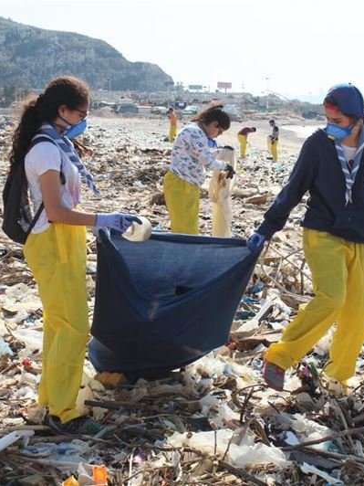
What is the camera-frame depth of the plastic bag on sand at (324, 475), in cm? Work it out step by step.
Edge pixels: (300, 464), (343, 485)
Real size across the view ≈ 22.0 cm
Size in pixels = √((343 - 300)² + (485 - 464)²) = 48 px
Focal length ≈ 670 px
Depth = focal length · real size / size in pixels = 670 · 22.0 / 48 = 307.1 cm
